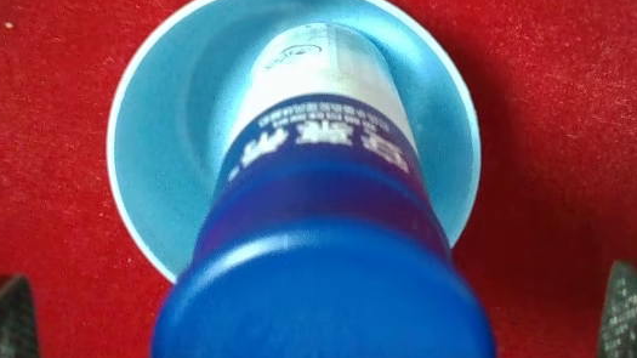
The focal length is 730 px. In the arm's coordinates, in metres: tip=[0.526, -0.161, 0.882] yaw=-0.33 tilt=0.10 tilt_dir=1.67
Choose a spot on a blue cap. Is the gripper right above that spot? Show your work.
Blue cap: pixel (319, 319)
Where the gripper would land: (316, 324)
Offset right in the image ≈ 0.001 m
Offset up in the image ≈ 0.011 m
Image right, in the arm's axes = (cos(yaw), sin(yaw)) = (cos(-0.33), sin(-0.33)) = (0.946, -0.324)
Image up, in the arm's axes = (-sin(yaw), cos(yaw)) = (0.324, 0.946)
Move = offset right * image right + offset up * image up = 0.001 * (0.946, -0.324) + 0.011 * (0.324, 0.946) = (0.005, 0.010) m
Goal = tip + move = (0.526, -0.161) + (0.005, 0.010) = (0.531, -0.151) m
Distance to move = sqrt(0.005^2 + 0.010^2) = 0.011 m
Lined up (within 0.02 m)? 0.011 < 0.02, so yes
